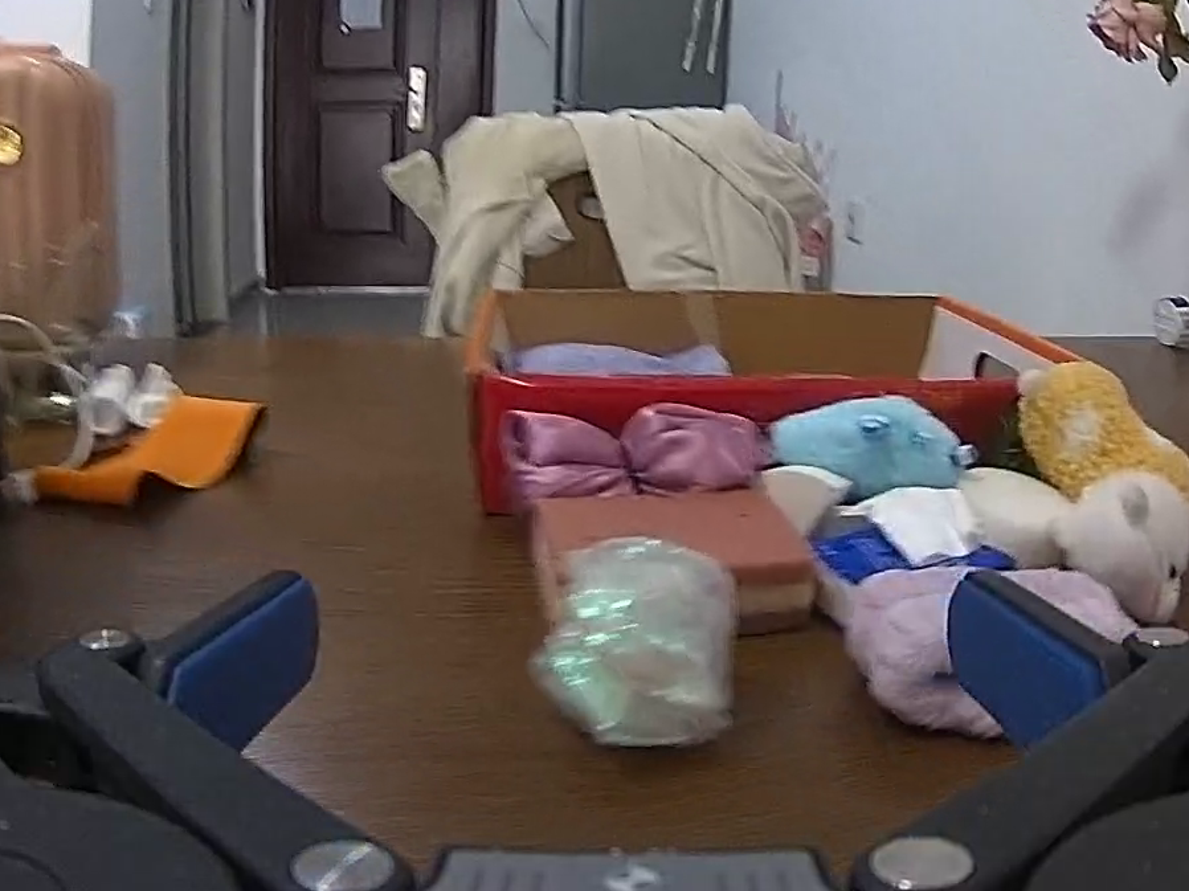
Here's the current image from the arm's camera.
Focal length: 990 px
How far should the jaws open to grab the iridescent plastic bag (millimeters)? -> 55 mm
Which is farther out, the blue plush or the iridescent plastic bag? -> The blue plush
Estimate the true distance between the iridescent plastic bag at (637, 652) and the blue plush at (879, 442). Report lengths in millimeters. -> 178 mm
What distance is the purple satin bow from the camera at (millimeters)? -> 422 mm
